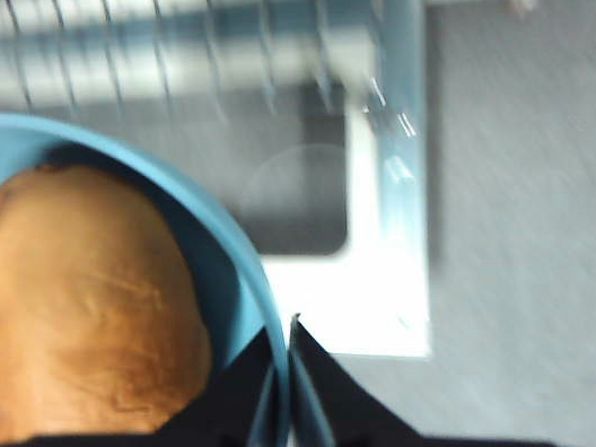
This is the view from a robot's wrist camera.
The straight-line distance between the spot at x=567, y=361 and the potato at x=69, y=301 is 255 mm.
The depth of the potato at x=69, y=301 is 116 mm.
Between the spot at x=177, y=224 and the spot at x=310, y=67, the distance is 162 mm.
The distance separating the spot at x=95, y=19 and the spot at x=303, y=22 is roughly 111 mm.
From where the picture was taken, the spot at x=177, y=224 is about 141 mm away.
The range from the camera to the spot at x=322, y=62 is 270 mm.
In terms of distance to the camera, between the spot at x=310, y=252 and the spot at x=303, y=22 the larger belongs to the spot at x=310, y=252.
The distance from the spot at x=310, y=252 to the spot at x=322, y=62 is 105 mm.
